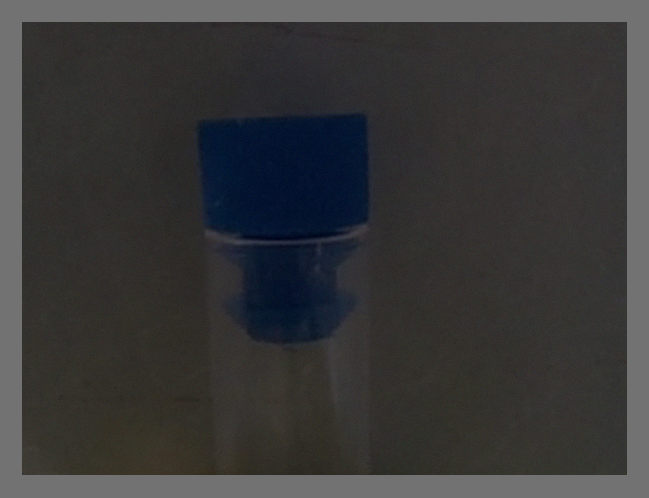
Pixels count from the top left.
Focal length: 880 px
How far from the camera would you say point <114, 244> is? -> 89 millimetres
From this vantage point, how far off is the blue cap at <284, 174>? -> 74 millimetres
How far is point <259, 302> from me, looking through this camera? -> 77 millimetres
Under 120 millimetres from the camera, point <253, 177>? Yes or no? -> yes
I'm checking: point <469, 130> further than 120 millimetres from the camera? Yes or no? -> no
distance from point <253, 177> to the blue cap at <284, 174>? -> 3 millimetres
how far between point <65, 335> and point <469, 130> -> 46 millimetres
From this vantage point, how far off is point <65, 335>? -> 91 millimetres
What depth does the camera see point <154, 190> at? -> 88 millimetres
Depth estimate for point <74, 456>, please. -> 93 millimetres
